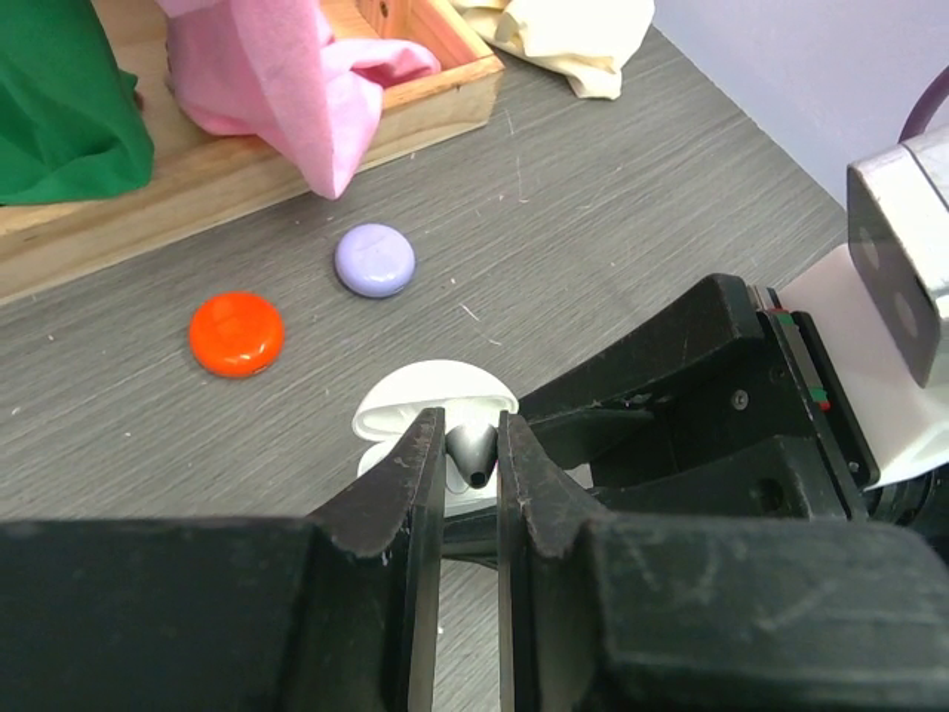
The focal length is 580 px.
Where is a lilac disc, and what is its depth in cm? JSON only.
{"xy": [374, 252], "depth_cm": 35.5}
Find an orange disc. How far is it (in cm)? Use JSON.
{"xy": [235, 334], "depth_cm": 31.1}
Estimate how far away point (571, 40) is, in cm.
47.3
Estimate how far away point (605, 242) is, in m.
0.435
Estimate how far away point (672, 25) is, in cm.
60.3
